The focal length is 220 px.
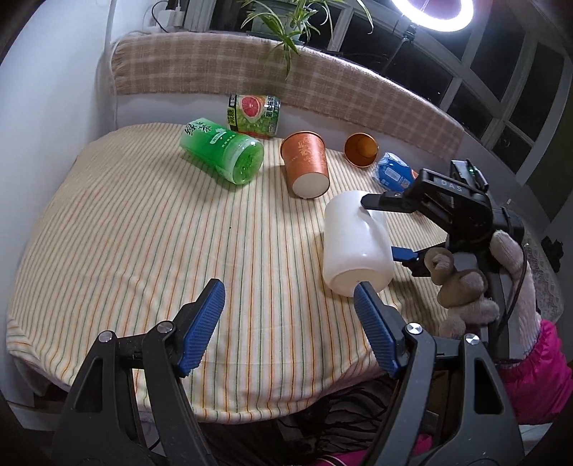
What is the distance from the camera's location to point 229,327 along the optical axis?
0.168 meters

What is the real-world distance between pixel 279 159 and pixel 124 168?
255 millimetres

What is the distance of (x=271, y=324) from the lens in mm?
179

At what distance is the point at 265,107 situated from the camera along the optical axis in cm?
34.8

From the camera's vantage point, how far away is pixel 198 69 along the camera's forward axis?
0.318 metres

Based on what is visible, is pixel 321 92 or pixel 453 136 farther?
pixel 453 136

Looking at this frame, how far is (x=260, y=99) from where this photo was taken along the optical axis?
0.349 meters

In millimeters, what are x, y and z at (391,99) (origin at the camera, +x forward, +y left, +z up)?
(395, -234, 288)

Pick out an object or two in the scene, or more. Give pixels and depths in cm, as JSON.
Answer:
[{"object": "striped tablecloth", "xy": [143, 244], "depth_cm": 19.1}, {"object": "blue-orange can", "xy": [392, 176], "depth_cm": 36.9}, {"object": "small orange cup", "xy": [361, 148], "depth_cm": 42.1}, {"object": "plain white cup", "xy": [353, 247], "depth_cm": 18.2}, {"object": "green bottle", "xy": [222, 153], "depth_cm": 25.0}, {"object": "grapefruit can", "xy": [254, 114], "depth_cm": 35.2}]

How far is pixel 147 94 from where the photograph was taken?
32.9 centimetres

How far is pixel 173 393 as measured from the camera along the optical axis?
0.042m

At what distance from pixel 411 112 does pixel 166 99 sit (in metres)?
0.553

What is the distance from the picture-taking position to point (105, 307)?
0.448 ft

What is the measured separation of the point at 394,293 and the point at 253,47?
1.496ft

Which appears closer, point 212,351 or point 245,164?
point 212,351

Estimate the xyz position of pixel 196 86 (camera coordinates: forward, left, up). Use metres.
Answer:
(0.346, 0.179, 0.277)

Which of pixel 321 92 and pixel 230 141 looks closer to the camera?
pixel 230 141

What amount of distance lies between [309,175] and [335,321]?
0.174m
